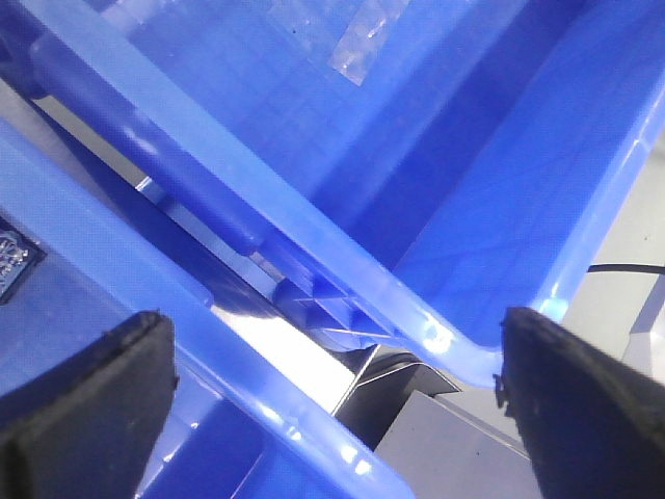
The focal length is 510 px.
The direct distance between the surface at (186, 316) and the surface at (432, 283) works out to 6 inches.
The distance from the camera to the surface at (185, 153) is 7 inches.
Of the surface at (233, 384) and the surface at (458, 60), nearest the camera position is the surface at (233, 384).
